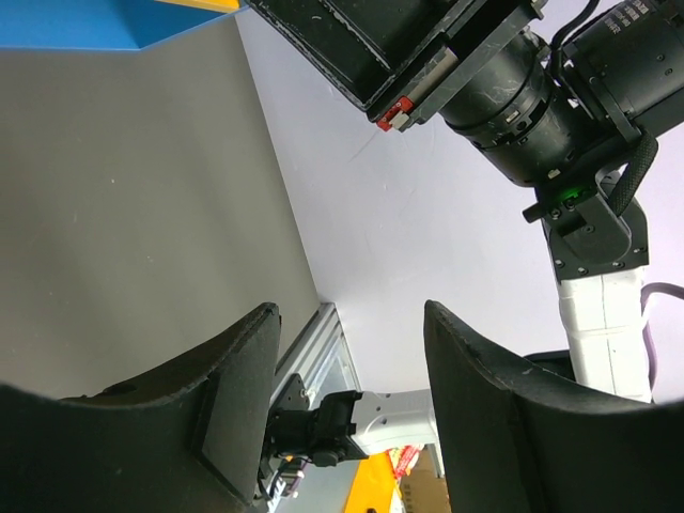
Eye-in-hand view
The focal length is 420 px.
excess range of pixel (461, 186) relative to pixel (457, 33) (centimetres) ... 50.5
more distant of pixel (21, 196) / pixel (547, 151) ... pixel (21, 196)
pixel (395, 484) camera range (centimetres) ... 107.3
farther one between pixel (117, 102) and pixel (496, 438) ... pixel (117, 102)
